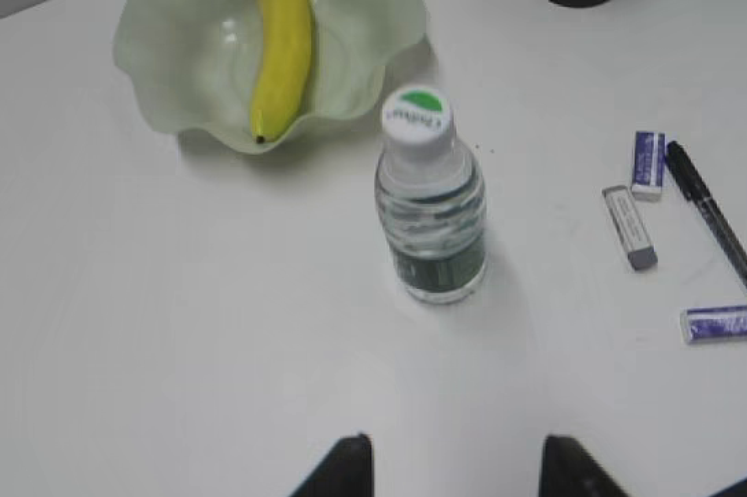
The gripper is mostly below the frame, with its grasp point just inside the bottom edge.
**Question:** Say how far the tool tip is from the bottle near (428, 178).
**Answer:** About 8.4 in.

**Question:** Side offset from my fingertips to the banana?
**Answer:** 4.5 in to the left.

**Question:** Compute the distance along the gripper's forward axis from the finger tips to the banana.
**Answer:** About 15.8 in.

